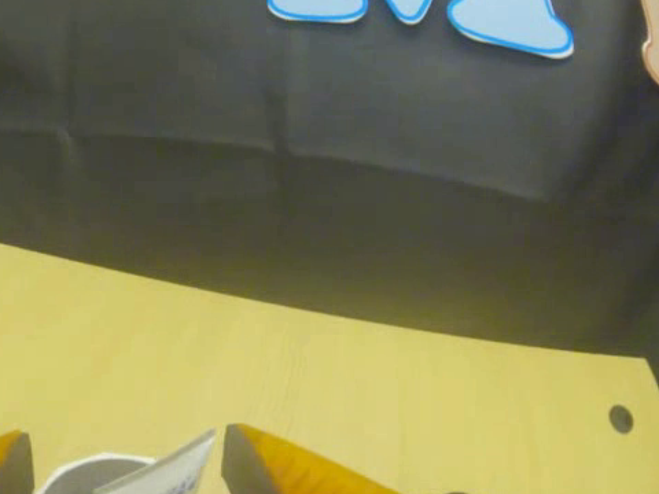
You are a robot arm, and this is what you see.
The surface at column 225, row 313 appears at a camera distance of 48.0 cm.
In this image, the depth of the surface at column 337, row 247 is roughly 54.6 cm.
Relative to the camera, the surface at column 328, row 227 sits at a depth of 53.8 cm.
Measured from the camera, the surface at column 471, row 201 is 50.0 cm away.
The photo places the surface at column 293, row 162 at a depth of 51.6 cm.
